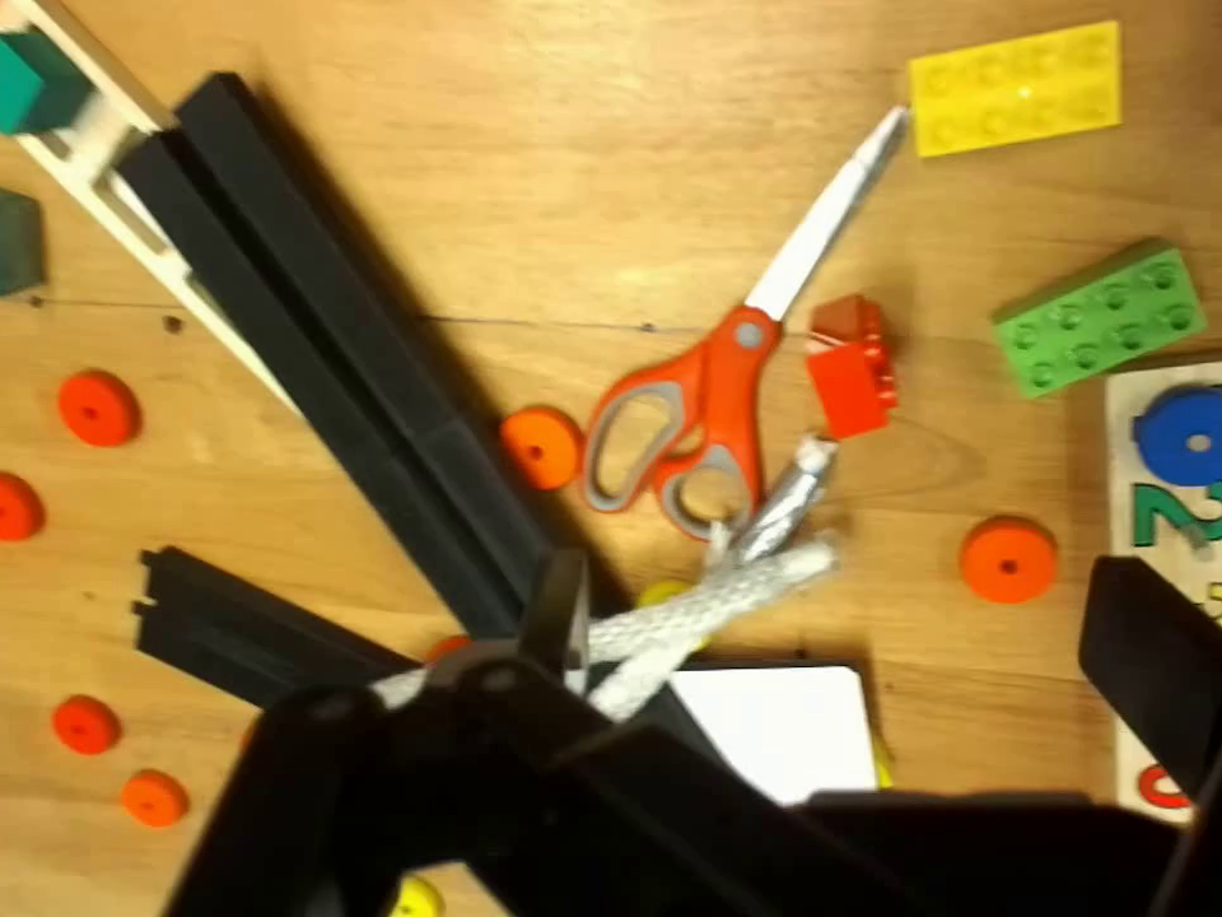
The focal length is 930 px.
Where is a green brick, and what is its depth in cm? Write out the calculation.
Location: (1122, 310)
Endpoints: (1079, 273), (1117, 363)
Apparent span = √((1117 − 1079)² + (363 − 273)²) = 98 px
Physical span ≈ 3.6 cm
Distance from the camera = focal length × physical span / apparent span = 930 × 3.6 / 98 = 34.2 cm
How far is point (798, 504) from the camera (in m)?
0.386
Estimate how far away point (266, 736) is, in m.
0.102
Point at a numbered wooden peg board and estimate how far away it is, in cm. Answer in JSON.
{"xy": [1189, 409], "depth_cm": 33.9}
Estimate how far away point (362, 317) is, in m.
0.377
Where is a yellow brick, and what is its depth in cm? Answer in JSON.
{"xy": [1013, 91], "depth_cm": 30.8}
